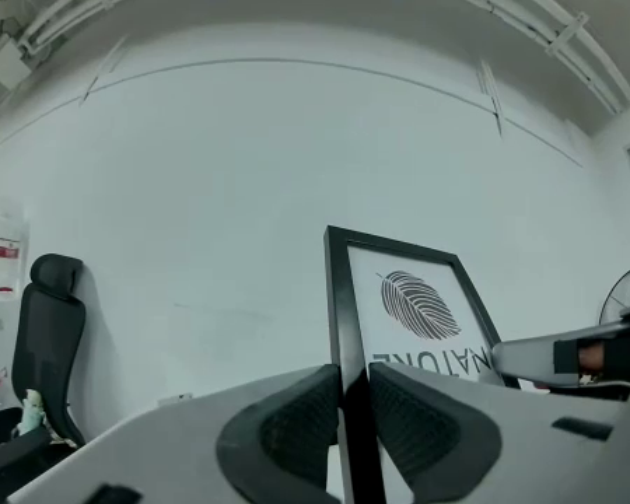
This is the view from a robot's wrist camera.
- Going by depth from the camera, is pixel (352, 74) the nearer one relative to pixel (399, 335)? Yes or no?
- no
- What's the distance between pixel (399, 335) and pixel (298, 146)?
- approximately 76.5 centimetres
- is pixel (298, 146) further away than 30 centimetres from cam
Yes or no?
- yes
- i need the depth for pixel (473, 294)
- approximately 15.9 centimetres
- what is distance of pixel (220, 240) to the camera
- approximately 69.3 centimetres
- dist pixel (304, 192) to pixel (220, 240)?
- approximately 32.2 centimetres
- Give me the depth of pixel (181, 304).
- approximately 66.2 centimetres
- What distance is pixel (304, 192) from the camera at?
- approximately 71.2 centimetres
